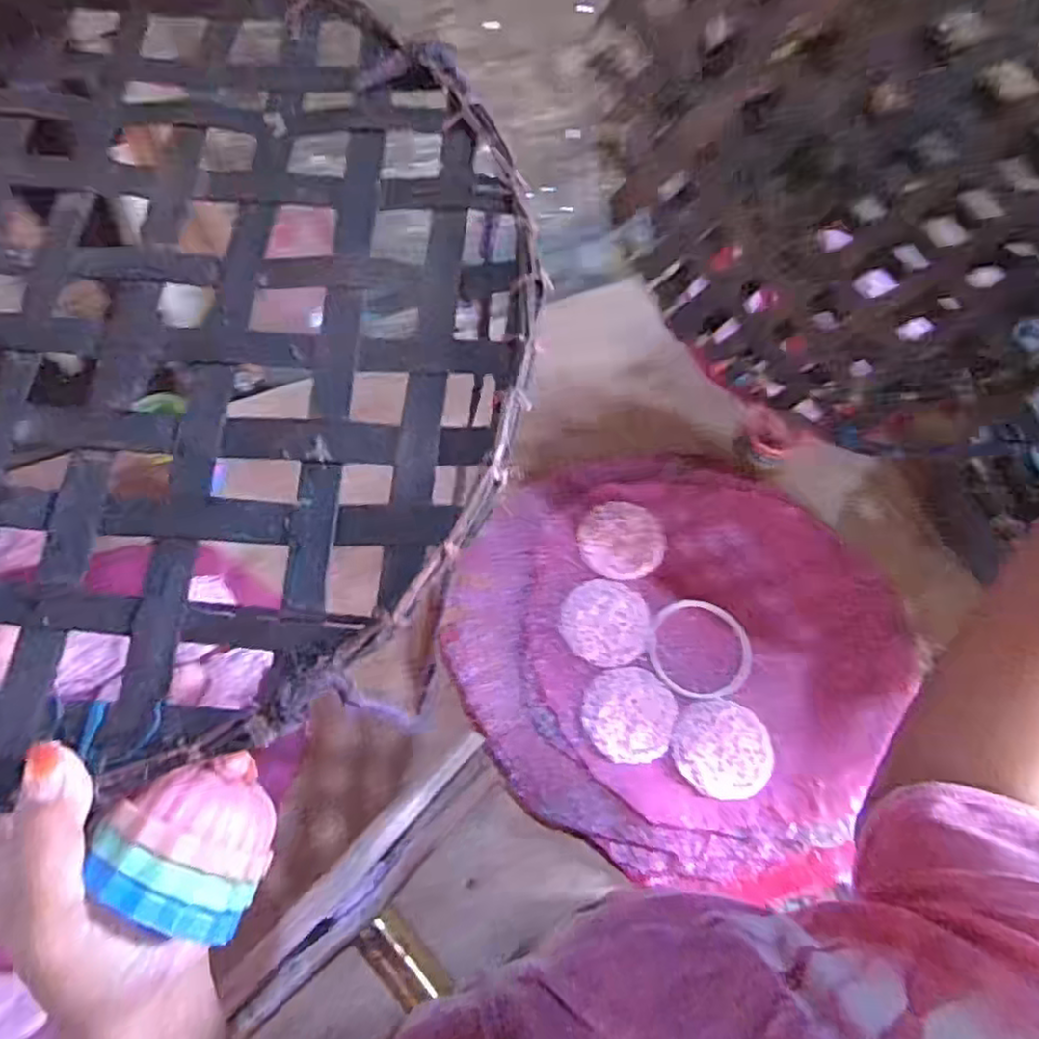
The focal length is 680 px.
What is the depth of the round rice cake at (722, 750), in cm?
57.3
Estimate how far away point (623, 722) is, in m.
0.583
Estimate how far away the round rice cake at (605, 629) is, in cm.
62.3
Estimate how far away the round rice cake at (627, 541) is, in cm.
66.1
